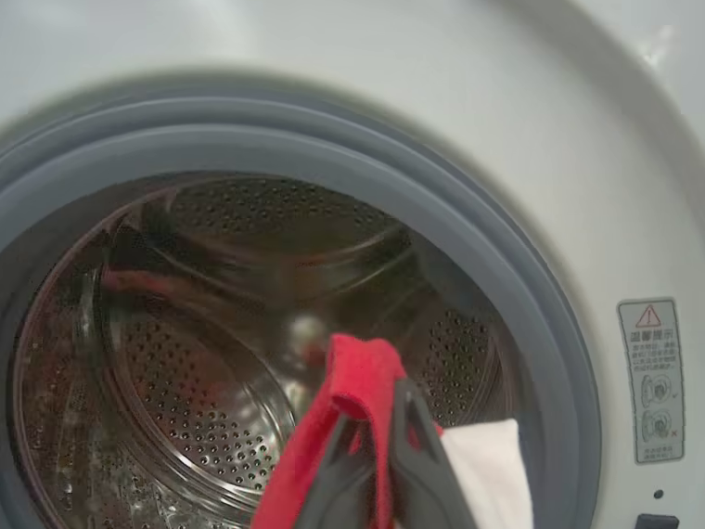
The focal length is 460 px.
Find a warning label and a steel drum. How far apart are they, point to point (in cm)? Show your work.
Warning label: pixel (653, 381), depth ≈ 21.6 cm
Steel drum: pixel (199, 367), depth ≈ 56.1 cm
Offset across the image ≈ 35.3 cm
Depth offset = 56.1 - 21.6 = 34.5 cm
Distance = √(offset across the image² + depth offset²) = √(35.3² + 34.5²) = 49.4 cm
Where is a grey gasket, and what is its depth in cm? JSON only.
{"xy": [533, 303], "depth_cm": 20.4}
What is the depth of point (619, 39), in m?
0.173
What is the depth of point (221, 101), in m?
0.178
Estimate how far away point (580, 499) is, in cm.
22.1
